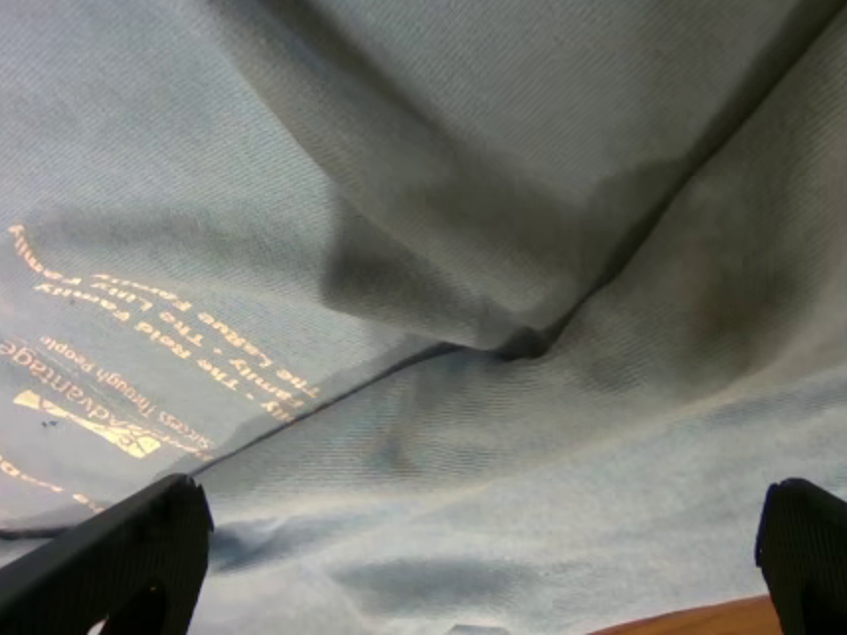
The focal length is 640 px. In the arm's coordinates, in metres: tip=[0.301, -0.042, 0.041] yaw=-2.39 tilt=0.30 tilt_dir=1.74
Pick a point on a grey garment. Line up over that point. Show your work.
Grey garment: pixel (640, 196)
Spot straight below the gripper: (513, 350)
Offset right in the image ≈ 0.020 m
Offset up in the image ≈ 0.027 m
Image right, in the arm's axes = (cos(yaw), sin(yaw)) = (cos(-2.39), sin(-2.39)) = (-0.731, -0.683)
Image up, in the arm's axes = (-sin(yaw), cos(yaw)) = (0.683, -0.731)
Move = offset right × image right + offset up × image up = 0.020 × (-0.731, -0.683) + 0.027 × (0.683, -0.731) = (0.004, -0.033) m
Goal = tip + move = (0.301, -0.042) + (0.004, -0.033) = (0.305, -0.075) m
Length of the move = √(0.004² + (-0.033)²) = 0.033 m
Lined up already (within 0.02 m)? 0.033 ≥ 0.02, so no
